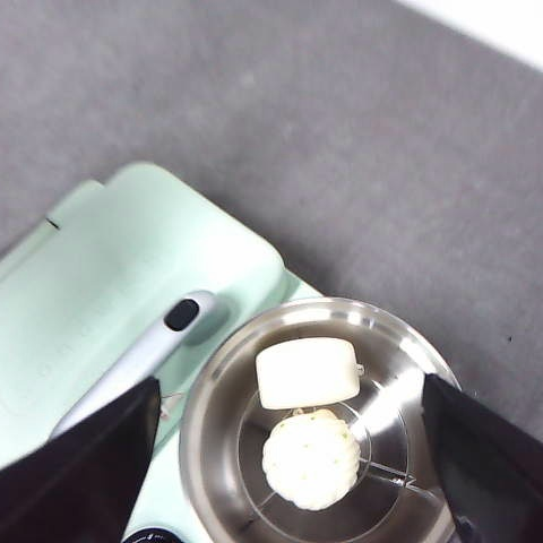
Q1. From the wrist camera, does the smooth pillow-shaped white bun show up left or right of the gripper?
A1. Hmm, right.

Q2. Estimate how much forward motion is left before the fingertips draw level with the smooth pillow-shaped white bun.
A2. Something like 152mm.

